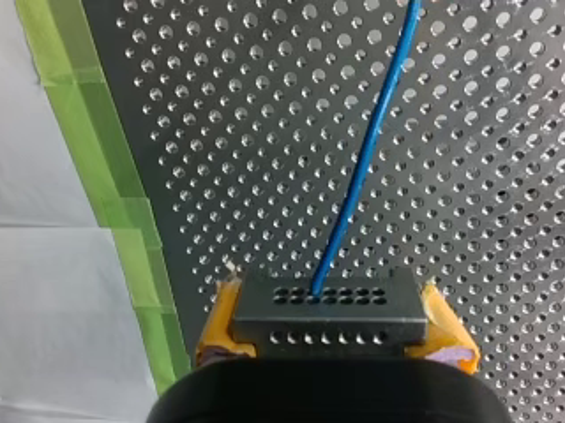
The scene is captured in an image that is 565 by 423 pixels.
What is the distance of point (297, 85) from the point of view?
370 mm

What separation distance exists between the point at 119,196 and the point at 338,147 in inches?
7.26

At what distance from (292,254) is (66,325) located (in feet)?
0.82

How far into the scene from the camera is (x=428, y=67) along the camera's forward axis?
347mm

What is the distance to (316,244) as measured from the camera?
424 mm

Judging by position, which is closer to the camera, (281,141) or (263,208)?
(281,141)

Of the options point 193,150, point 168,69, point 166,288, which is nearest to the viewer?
point 168,69

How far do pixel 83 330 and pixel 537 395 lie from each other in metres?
0.43

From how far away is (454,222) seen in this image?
392 millimetres

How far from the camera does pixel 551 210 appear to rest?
1.222ft

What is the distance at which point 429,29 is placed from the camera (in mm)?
336

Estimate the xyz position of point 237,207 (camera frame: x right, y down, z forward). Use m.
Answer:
(-0.035, -0.003, 0.424)

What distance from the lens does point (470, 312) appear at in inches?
16.73

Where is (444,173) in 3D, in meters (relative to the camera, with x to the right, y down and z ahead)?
(0.118, -0.028, 0.380)

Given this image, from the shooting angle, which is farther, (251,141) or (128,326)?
(128,326)

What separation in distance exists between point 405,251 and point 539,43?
0.17 meters

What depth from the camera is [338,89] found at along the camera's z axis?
37.1cm
